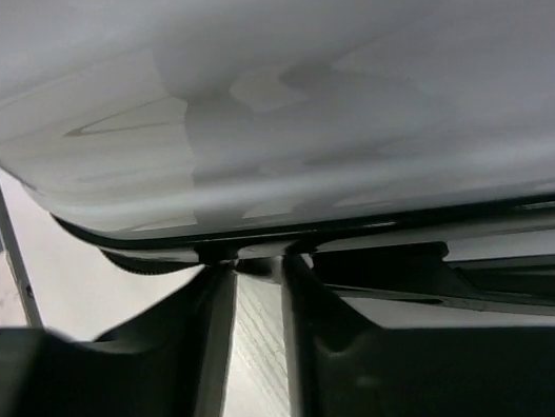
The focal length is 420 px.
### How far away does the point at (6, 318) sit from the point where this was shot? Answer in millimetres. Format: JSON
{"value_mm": 324}

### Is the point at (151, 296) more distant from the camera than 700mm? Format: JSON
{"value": false}

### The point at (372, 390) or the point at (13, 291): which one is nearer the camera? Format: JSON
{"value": "point at (372, 390)"}

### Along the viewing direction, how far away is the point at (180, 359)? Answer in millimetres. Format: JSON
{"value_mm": 73}

